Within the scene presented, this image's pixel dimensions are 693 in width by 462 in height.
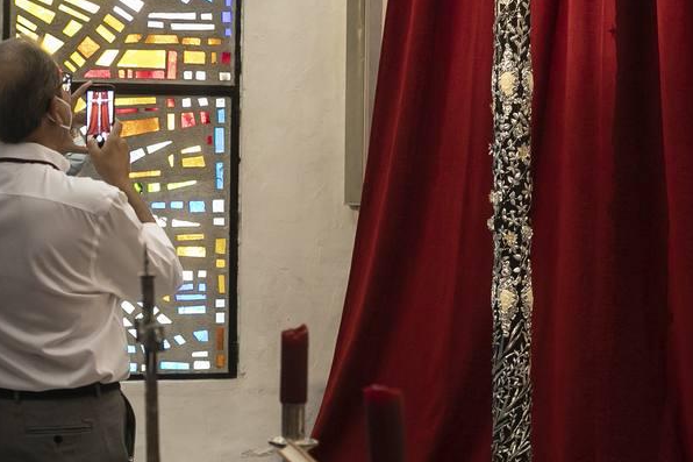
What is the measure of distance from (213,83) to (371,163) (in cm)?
65

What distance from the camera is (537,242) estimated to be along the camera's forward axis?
5.28 meters

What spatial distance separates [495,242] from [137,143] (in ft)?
5.09

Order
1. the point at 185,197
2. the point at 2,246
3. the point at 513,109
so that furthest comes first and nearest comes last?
1. the point at 185,197
2. the point at 513,109
3. the point at 2,246

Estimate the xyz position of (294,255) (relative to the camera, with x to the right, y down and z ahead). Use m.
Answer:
(-0.18, 0.09, 5.60)

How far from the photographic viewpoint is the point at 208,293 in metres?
5.59

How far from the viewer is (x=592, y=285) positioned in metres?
5.12

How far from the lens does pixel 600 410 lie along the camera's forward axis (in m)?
5.12

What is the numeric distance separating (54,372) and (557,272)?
252cm

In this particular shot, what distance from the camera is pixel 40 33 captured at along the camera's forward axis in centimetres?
546

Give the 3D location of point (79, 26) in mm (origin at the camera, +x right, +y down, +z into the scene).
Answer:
(-940, -720, 5479)

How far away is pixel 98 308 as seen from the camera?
299 cm

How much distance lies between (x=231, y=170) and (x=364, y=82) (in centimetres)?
57

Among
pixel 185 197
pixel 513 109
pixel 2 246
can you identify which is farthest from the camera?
pixel 185 197

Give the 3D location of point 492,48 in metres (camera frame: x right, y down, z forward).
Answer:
(0.48, -0.59, 5.06)

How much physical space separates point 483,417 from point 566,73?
119 cm

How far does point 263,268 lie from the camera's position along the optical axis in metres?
5.58

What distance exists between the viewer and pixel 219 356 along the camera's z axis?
18.3 feet

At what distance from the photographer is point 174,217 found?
5.56 metres

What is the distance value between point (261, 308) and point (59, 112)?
8.72ft

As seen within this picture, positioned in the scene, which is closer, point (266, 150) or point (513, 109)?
point (513, 109)

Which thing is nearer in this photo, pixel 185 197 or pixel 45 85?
pixel 45 85

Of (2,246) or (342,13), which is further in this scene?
(342,13)
